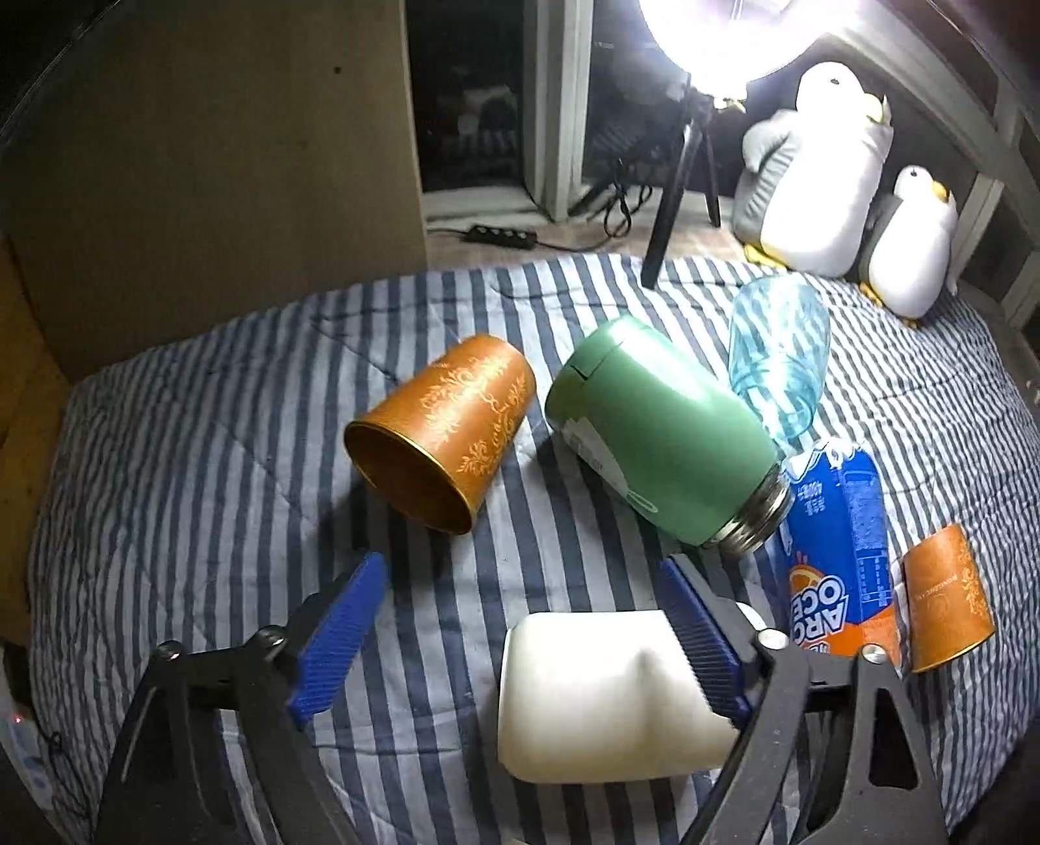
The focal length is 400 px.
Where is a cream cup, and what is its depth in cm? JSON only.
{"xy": [605, 696], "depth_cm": 10.9}
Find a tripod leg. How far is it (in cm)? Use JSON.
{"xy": [673, 195], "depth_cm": 28.1}
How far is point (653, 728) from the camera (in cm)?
10.1
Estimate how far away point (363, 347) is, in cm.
27.2
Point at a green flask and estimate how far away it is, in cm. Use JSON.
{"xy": [657, 449], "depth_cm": 16.9}
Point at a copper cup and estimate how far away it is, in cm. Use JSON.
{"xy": [442, 433], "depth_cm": 16.0}
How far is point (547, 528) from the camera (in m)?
0.206
